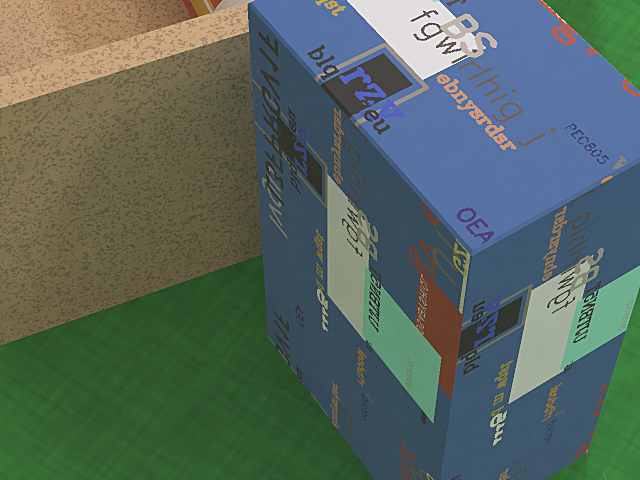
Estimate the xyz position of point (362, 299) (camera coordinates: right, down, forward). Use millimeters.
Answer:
(12, 17, 414)

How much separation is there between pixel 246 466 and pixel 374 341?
0.307 feet

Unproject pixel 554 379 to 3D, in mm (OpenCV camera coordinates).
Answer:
(70, 42, 424)

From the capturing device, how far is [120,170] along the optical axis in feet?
1.552

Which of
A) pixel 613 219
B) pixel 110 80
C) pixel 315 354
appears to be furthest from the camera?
pixel 315 354

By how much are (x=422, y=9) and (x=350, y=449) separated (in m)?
0.176

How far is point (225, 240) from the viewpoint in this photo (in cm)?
52.7

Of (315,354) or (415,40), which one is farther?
(315,354)

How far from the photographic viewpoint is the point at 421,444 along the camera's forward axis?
0.428 metres

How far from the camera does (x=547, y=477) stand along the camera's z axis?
0.486m

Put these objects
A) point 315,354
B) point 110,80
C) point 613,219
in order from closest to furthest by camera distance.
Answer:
point 613,219 < point 110,80 < point 315,354

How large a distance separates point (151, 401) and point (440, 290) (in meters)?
0.177

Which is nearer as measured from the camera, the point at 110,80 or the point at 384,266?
the point at 384,266

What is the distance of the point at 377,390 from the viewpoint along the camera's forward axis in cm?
44.0

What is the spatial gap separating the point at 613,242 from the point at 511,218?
0.049 metres

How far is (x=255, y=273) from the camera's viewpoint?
1.768 ft

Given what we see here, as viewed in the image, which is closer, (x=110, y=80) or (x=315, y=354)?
(x=110, y=80)

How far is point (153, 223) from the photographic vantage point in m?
0.502

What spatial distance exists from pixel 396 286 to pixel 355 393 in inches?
3.32

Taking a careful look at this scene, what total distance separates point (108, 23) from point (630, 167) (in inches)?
12.64

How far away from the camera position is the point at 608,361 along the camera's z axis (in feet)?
1.442

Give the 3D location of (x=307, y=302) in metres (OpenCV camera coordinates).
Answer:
(-0.004, 0.020, 0.461)

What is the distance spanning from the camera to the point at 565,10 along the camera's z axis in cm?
62.2
